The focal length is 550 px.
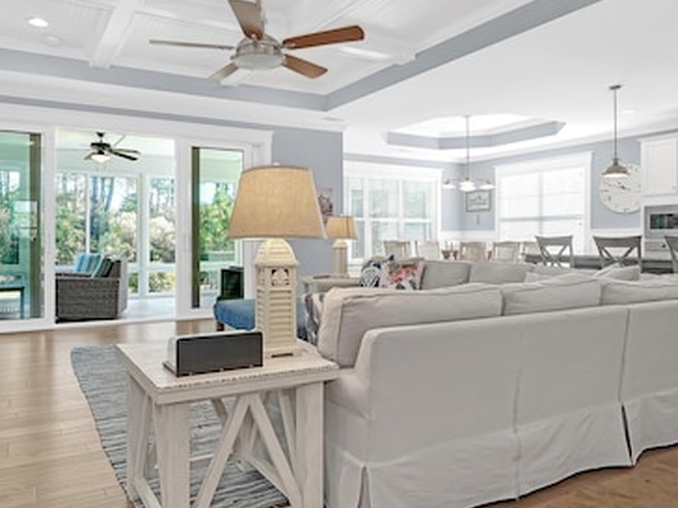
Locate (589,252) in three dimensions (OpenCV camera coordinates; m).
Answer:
(3.69, -0.05, 8.68)

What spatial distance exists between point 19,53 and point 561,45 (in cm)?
488

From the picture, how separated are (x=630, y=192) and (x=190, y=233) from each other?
6.24 metres

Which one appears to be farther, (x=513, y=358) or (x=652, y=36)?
(x=652, y=36)

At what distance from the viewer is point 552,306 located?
2.55m

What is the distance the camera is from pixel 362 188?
9.62 metres

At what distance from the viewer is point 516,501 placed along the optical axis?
2309 millimetres

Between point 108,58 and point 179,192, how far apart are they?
1.83 metres

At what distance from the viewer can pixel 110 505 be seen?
2.13 meters

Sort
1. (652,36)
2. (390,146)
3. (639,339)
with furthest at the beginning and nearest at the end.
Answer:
(390,146)
(652,36)
(639,339)

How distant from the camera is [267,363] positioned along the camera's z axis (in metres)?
1.95

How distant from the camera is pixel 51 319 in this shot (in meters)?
5.61

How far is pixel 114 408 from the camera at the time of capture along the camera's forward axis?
3.21 metres

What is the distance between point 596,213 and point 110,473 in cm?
815

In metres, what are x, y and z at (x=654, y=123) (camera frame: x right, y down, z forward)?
(4.18, -1.77, 7.76)

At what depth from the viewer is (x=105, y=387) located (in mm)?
3590

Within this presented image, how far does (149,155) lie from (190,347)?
785 centimetres

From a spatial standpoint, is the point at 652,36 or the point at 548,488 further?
the point at 652,36

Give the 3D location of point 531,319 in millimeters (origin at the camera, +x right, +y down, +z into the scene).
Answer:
(768, 257, 2347)

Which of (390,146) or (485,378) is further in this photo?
(390,146)

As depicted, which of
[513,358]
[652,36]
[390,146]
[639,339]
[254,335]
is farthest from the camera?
[390,146]

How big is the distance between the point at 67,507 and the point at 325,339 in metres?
1.19

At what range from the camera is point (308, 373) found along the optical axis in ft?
6.22
